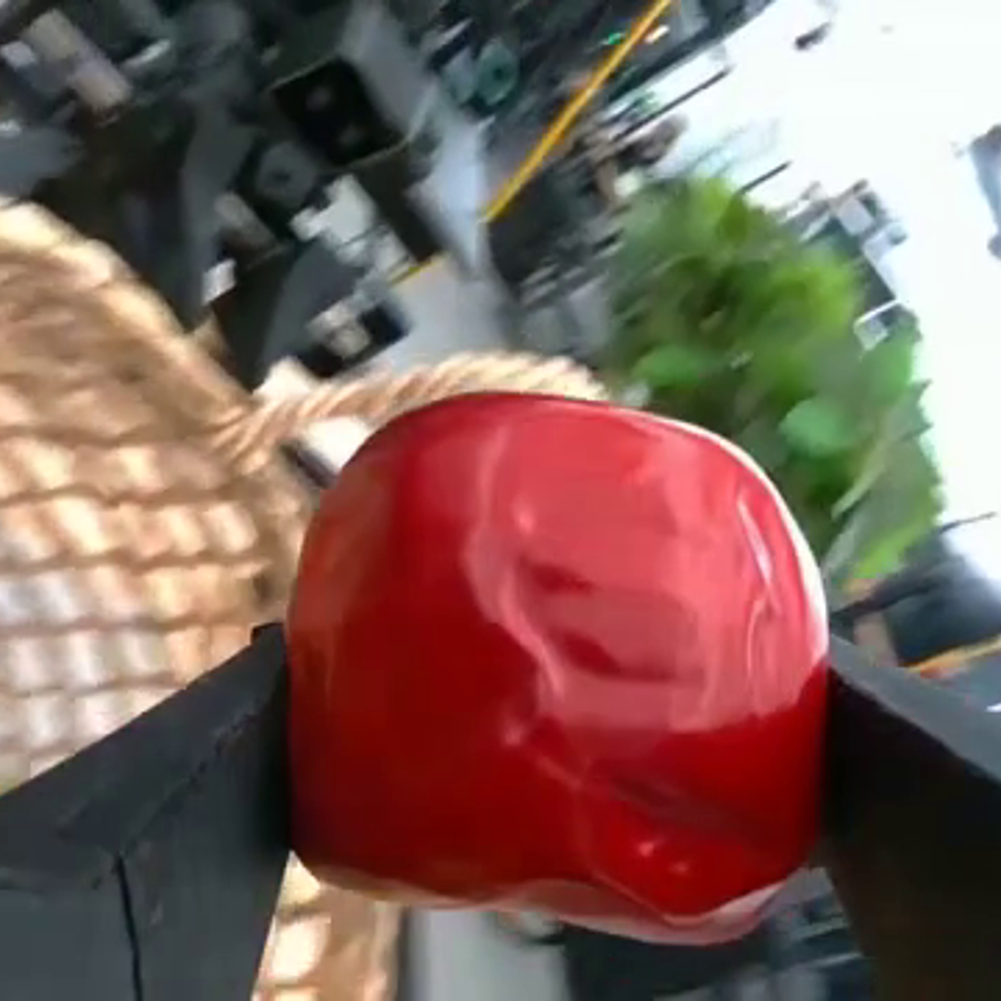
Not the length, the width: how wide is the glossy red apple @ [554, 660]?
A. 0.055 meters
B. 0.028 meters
A
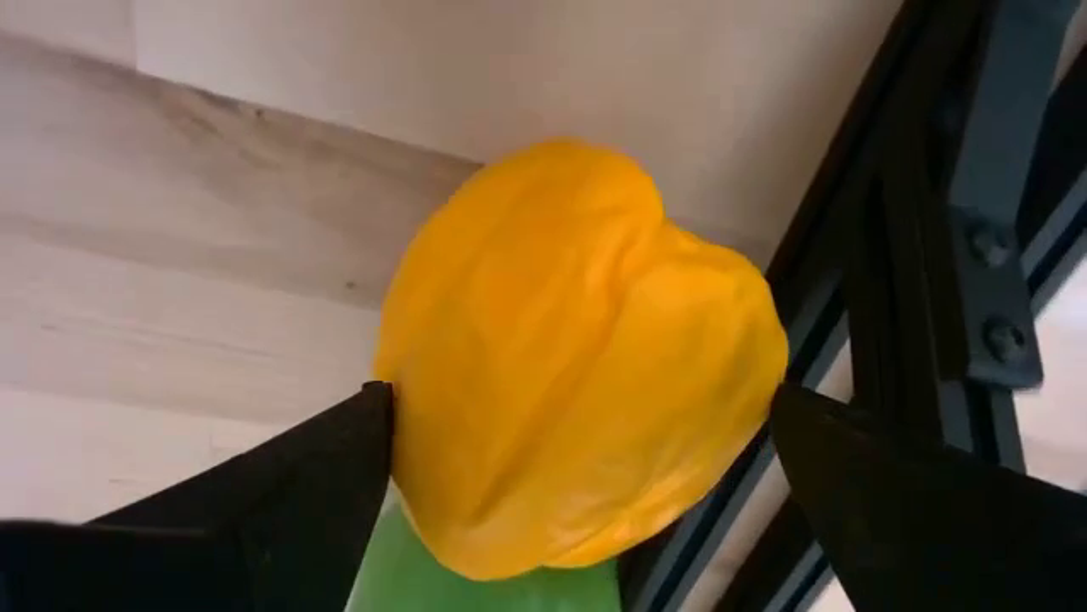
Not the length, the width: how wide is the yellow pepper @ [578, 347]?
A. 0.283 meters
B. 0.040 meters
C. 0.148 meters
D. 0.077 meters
D
